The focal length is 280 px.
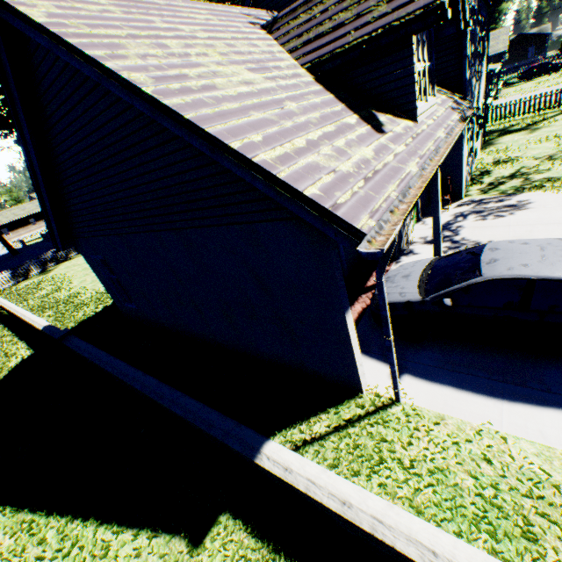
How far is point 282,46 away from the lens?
22.1 ft

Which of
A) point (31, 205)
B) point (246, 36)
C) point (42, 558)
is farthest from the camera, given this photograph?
point (31, 205)

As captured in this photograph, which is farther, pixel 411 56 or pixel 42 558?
pixel 411 56

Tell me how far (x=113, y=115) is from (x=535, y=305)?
751cm

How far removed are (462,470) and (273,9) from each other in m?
15.7

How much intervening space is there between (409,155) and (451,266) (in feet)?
7.79

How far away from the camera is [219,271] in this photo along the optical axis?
5.62m

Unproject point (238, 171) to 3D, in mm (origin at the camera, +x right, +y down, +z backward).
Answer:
(-521, -1338, -3439)

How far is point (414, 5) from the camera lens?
479 centimetres

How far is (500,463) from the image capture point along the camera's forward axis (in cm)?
377

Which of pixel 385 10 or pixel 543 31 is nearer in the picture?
pixel 385 10

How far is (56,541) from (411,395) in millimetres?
6343

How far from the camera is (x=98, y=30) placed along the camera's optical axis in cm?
422

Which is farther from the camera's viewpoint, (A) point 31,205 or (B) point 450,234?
(A) point 31,205

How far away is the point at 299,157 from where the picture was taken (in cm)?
349

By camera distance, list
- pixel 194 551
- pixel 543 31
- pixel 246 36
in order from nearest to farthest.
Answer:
pixel 194 551 → pixel 246 36 → pixel 543 31

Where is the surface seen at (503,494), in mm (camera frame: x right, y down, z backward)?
(2770, 2660, -3496)

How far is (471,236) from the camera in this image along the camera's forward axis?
8797 millimetres

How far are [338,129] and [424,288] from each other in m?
3.40

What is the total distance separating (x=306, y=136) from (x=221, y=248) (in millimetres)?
2365

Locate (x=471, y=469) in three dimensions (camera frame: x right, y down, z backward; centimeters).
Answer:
(259, 255, -381)

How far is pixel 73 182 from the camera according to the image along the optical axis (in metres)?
7.04

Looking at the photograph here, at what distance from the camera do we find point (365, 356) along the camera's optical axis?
597 cm
